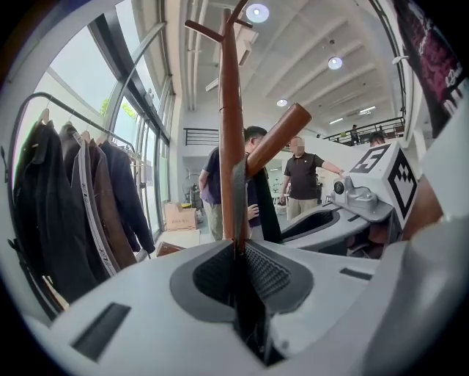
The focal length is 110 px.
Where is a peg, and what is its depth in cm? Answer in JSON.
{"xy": [282, 135], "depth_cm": 7.4}
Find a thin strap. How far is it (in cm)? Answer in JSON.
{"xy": [266, 214], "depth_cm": 11.4}
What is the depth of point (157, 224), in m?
2.133
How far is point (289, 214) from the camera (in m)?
1.567
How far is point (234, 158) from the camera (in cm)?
12.0
